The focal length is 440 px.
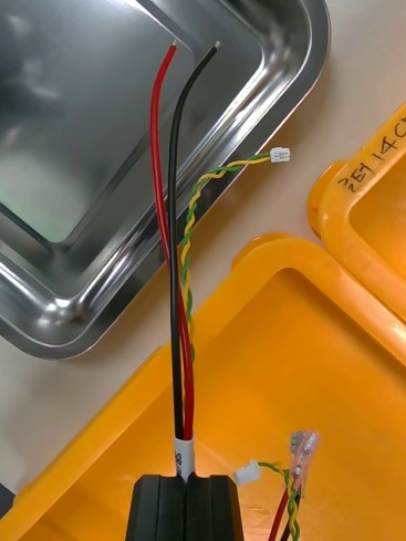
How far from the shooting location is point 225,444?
0.993 ft

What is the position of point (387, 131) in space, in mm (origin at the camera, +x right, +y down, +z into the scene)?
(80, -60, 192)

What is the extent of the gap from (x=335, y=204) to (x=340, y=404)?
6.06 inches

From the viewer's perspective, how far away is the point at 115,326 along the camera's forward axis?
0.955 ft

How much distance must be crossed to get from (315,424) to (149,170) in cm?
20.0

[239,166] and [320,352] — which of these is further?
[320,352]

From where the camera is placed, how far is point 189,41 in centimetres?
24.6

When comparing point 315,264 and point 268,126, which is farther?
point 268,126

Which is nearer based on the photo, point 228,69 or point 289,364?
point 228,69

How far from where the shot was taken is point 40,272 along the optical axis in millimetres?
283

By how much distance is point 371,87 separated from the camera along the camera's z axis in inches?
9.85

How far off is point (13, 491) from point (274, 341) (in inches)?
9.16

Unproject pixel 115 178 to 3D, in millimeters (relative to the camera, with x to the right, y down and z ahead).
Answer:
(-53, -56, 266)

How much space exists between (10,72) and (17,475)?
282 mm

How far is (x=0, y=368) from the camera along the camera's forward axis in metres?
0.30

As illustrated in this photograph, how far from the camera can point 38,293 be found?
0.28m

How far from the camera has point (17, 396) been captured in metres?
0.31

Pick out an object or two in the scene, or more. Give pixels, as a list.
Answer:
- cables (174, 256)
